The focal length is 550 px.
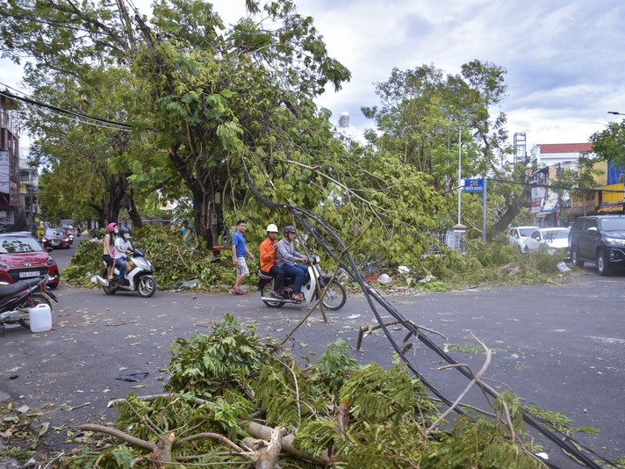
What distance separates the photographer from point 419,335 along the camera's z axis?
3.82 meters

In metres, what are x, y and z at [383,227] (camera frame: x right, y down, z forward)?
(2.01, -0.19, 15.54)

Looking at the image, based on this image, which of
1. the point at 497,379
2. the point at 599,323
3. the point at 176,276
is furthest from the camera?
the point at 176,276

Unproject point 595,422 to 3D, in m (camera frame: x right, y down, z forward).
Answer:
(2.34, 1.56, 4.51)

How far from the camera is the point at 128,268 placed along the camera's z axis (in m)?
13.4

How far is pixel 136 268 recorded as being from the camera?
43.4 feet

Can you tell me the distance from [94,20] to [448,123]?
16905 millimetres

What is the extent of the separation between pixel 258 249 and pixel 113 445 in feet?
38.1

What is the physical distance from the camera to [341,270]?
14477mm

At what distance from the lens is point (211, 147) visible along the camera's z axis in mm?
16175

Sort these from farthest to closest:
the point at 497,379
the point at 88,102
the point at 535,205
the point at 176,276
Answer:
1. the point at 535,205
2. the point at 88,102
3. the point at 176,276
4. the point at 497,379

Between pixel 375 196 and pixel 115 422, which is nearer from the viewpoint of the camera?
pixel 115 422

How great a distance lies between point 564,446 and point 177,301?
34.9 feet

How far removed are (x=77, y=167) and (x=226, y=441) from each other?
3420cm

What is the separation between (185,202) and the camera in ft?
69.6

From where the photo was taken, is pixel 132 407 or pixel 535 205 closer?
pixel 132 407

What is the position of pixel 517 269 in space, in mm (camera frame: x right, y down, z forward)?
(6057, 1024, 16120)

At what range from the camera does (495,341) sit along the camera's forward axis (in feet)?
25.0

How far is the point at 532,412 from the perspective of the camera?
4.65m

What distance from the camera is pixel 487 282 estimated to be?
15624 millimetres

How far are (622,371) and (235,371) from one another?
4.35 meters

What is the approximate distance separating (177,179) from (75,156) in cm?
1778

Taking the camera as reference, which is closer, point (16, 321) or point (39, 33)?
point (16, 321)
